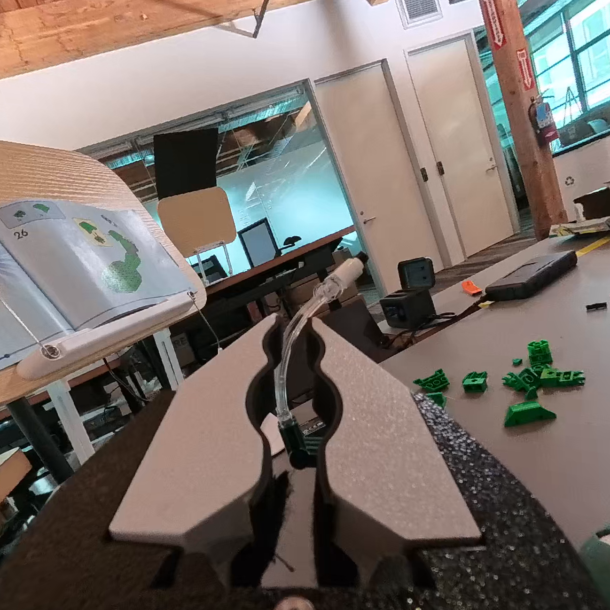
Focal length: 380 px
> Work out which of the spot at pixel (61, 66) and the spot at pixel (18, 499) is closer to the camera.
spot at pixel (18, 499)
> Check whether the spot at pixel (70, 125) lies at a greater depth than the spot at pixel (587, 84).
Nope
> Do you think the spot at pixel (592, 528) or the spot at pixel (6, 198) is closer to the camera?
spot at pixel (592, 528)
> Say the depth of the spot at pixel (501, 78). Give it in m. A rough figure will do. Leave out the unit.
3.6
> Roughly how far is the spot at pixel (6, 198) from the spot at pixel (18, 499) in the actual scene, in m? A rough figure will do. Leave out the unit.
2.2
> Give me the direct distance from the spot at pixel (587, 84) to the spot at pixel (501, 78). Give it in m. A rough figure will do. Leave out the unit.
2.2
